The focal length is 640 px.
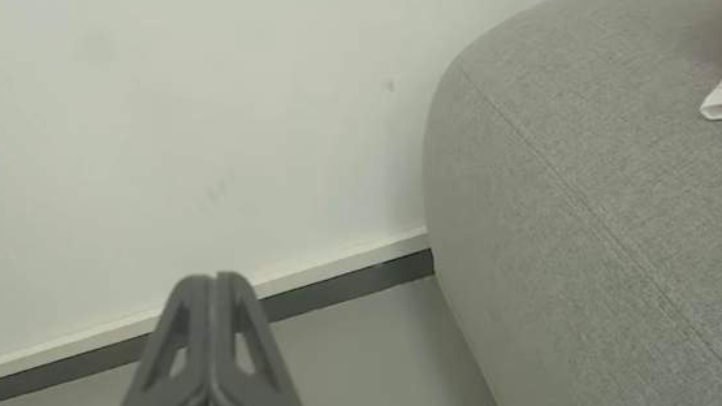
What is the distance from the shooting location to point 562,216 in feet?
1.165

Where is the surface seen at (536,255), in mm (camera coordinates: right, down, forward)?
(92, 29, 366)

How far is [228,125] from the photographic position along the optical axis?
62.9cm

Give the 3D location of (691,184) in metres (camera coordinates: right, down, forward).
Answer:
(0.142, -0.007, 0.314)

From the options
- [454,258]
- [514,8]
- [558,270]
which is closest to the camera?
[558,270]

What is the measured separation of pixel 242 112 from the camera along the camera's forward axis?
0.626 meters

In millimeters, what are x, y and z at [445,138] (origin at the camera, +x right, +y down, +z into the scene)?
(60, -47, 504)

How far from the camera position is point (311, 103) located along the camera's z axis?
2.090 feet

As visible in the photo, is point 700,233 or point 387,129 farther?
point 387,129

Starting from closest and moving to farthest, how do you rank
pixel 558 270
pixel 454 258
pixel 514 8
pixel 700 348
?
pixel 700 348 → pixel 558 270 → pixel 454 258 → pixel 514 8

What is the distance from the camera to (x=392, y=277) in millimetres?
760

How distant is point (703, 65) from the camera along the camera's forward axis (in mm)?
368

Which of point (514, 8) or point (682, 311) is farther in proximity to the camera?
point (514, 8)

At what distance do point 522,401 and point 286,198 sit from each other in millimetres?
361

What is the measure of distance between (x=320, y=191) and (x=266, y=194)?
0.191 feet

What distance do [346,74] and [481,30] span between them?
5.06 inches

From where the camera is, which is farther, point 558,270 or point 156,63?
point 156,63

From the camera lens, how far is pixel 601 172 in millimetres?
350

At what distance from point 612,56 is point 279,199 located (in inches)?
14.24

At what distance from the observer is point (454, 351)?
674mm

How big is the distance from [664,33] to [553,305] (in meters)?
0.172

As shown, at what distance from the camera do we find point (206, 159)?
640 millimetres

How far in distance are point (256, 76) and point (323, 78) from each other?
0.063 m
